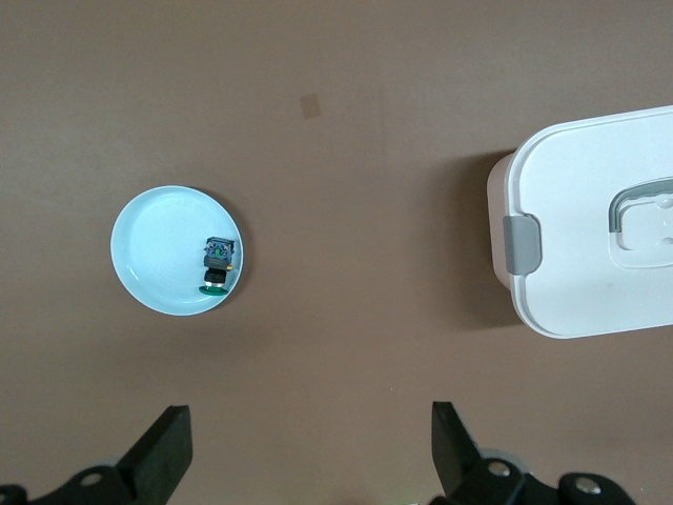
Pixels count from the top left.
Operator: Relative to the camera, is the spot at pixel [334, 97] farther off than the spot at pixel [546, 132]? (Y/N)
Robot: Y
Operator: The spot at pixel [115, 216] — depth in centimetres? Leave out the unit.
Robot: 58.0
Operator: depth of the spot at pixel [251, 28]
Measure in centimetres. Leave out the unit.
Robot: 53.5
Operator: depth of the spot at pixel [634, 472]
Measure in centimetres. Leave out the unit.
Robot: 66.3
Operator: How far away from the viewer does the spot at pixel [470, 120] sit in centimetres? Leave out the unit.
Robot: 55.9
